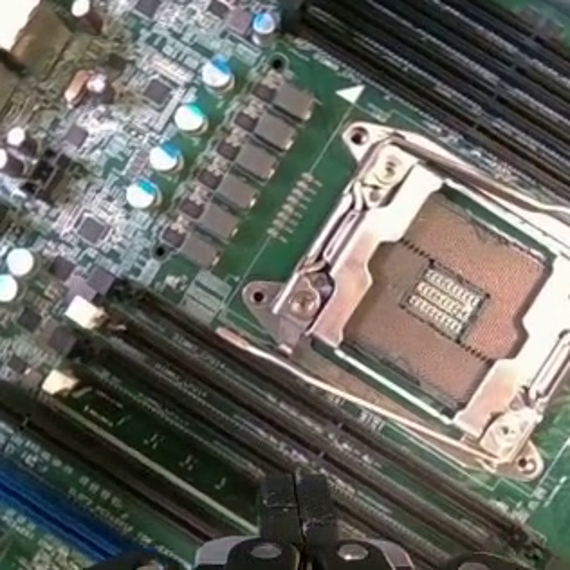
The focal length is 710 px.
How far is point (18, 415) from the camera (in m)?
0.207
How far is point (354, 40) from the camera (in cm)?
20.8
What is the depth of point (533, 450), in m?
0.207
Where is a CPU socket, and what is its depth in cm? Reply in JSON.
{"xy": [460, 293], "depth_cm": 20.8}
